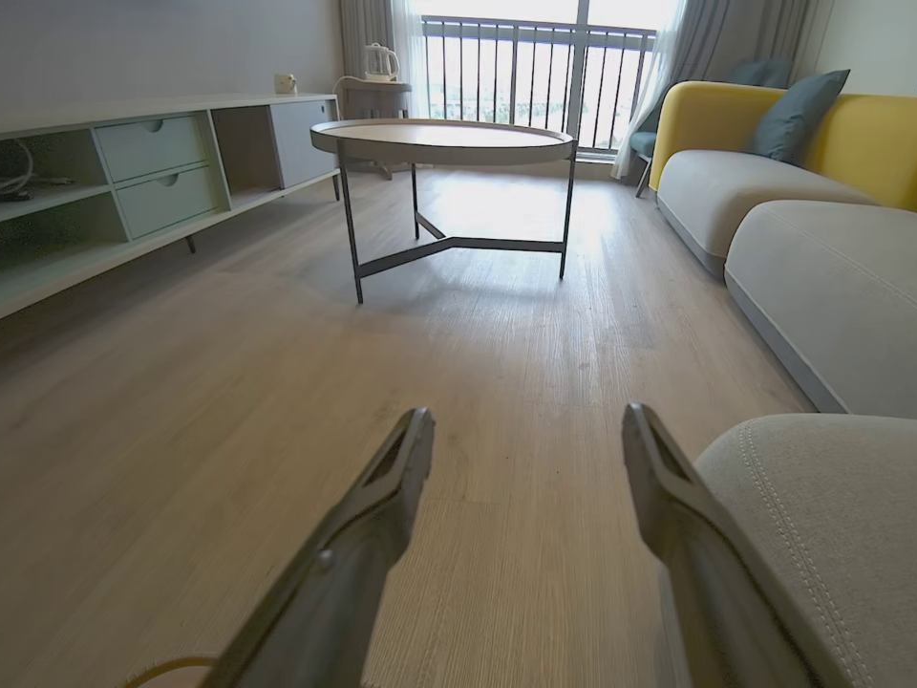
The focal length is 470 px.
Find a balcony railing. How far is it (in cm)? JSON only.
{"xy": [517, 73], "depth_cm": 327.2}
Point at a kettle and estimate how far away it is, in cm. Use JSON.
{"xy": [381, 58], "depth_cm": 285.8}
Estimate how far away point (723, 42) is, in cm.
292.1
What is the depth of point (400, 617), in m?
0.613
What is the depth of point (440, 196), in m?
2.617
